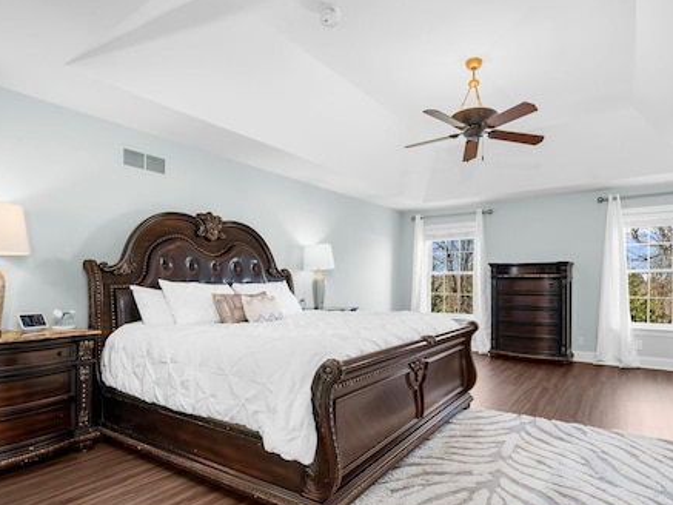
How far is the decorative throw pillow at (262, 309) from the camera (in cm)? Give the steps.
Edge pixels: (242, 307), (280, 307)
Actual span ≈ 33.6 cm
Apparent span = 280 - 242 = 38 px
Focal length ≈ 400 px
Distance = focal length × actual span / apparent span = 400 × 33.6 / 38 = 353.7 cm
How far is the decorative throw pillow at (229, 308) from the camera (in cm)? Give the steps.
Edge pixels: (212, 294), (246, 321)
Actual span ≈ 37.9 cm
Apparent span = √((246 - 212)² + (321 - 294)²) = 43 px
Distance = focal length × actual span / apparent span = 400 × 37.9 / 43 = 352.6 cm
